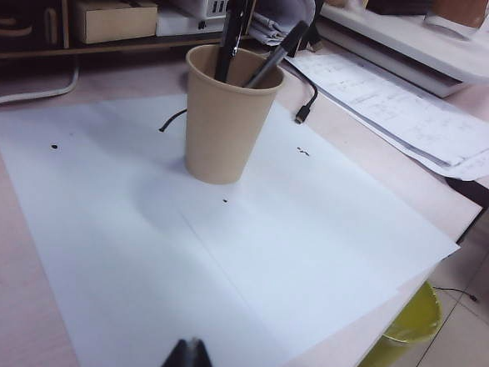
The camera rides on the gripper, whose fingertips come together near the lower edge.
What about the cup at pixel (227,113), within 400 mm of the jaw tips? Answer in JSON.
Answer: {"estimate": true}
